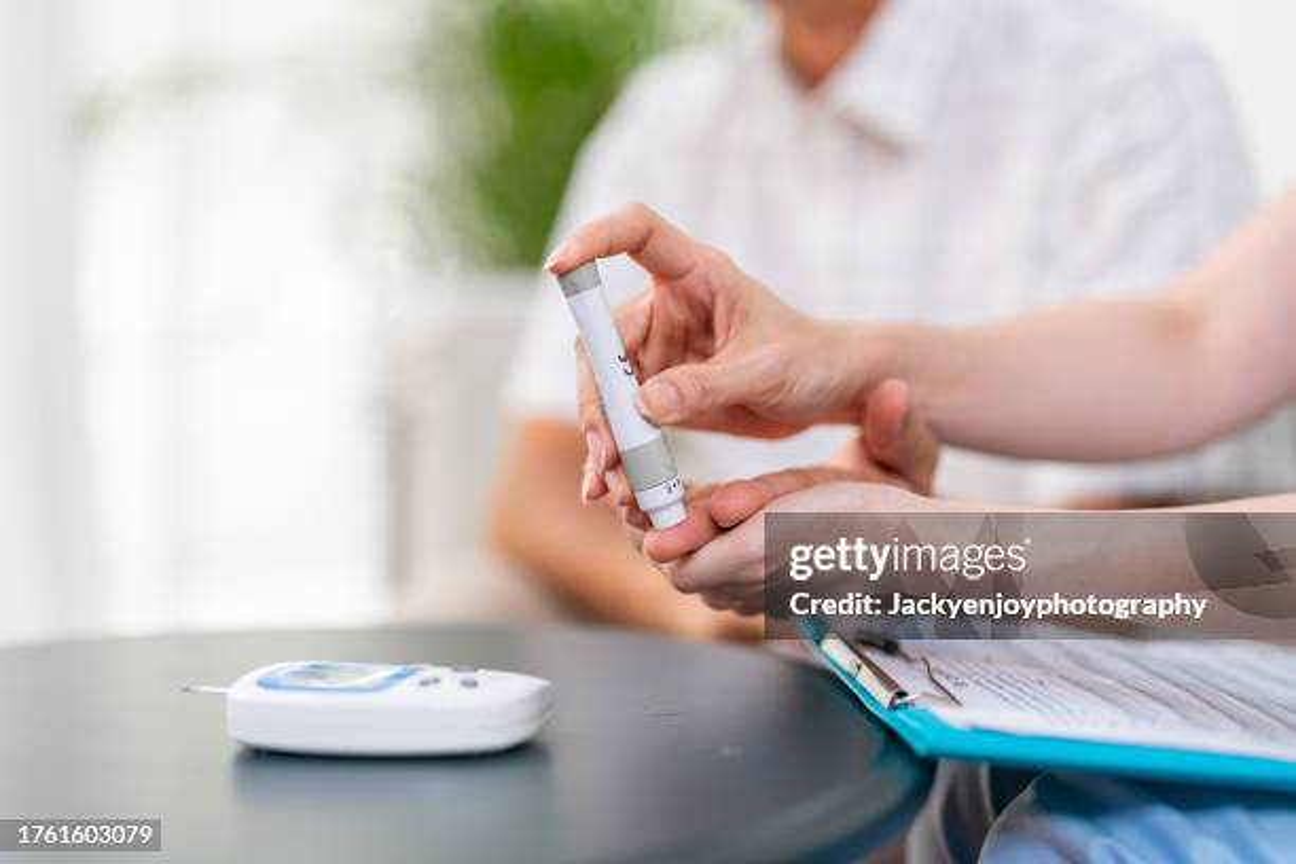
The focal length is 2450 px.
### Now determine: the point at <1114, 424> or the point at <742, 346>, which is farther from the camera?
point at <1114, 424>

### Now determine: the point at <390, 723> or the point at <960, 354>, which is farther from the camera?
point at <960, 354>

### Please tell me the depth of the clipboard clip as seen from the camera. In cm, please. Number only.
88

